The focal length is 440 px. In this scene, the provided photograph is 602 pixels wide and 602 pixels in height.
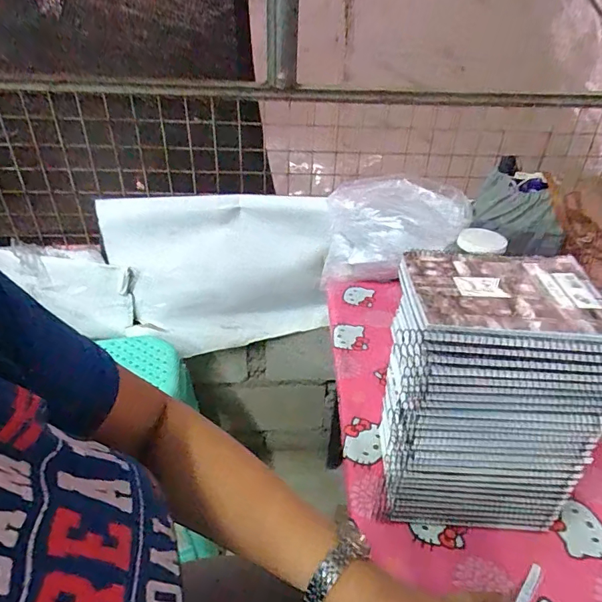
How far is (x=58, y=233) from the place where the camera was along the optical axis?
40.83 inches

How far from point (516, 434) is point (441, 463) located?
0.086 m

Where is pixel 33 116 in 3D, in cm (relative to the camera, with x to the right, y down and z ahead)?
(-55.9, -38.6, 91.1)

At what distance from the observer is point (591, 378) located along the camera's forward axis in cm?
41.3

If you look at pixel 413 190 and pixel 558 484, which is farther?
pixel 413 190

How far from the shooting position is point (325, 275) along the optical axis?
1025mm

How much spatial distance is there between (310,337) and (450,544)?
2.448 feet

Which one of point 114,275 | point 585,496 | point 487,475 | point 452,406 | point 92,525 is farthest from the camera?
point 114,275

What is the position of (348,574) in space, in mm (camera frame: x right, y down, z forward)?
(35, 202, 323)

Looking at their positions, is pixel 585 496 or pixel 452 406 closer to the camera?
pixel 452 406

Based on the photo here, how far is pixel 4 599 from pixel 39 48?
981mm

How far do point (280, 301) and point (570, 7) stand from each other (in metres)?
1.024

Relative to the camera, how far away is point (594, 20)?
3.638 feet

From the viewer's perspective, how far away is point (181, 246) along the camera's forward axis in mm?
1057

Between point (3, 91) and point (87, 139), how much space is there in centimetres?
16.9

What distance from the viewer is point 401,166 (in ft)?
3.391

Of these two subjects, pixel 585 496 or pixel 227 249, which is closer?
pixel 585 496

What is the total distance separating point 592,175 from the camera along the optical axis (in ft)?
3.670

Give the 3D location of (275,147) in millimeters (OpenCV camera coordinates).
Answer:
(-59, -352, 1000)

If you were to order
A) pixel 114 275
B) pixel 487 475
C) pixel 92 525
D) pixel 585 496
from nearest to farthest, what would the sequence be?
1. pixel 92 525
2. pixel 487 475
3. pixel 585 496
4. pixel 114 275

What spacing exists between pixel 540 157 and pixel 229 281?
31.98 inches

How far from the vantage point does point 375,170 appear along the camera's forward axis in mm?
1035

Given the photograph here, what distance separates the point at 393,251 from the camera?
2.966ft
